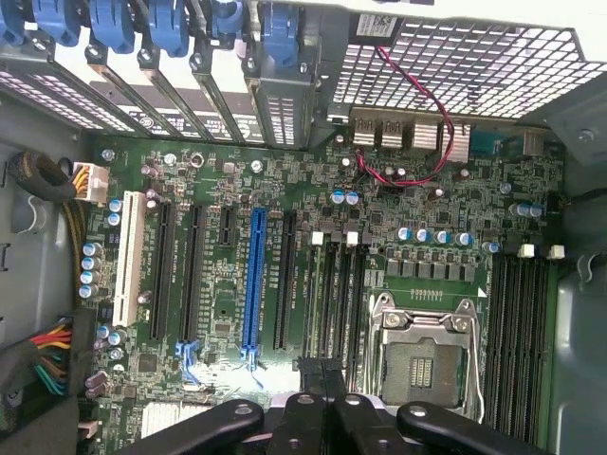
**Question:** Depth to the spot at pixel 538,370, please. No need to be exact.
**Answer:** 25 centimeters or so.

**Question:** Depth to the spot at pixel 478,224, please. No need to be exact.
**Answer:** 25 centimeters or so.

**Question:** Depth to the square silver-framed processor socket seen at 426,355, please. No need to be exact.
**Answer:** 25 centimeters or so.

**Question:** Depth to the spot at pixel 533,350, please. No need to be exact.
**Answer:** 25 centimeters or so.

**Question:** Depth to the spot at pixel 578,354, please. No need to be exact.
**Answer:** 24 centimeters or so.

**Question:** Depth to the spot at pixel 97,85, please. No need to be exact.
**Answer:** 17 centimeters or so.

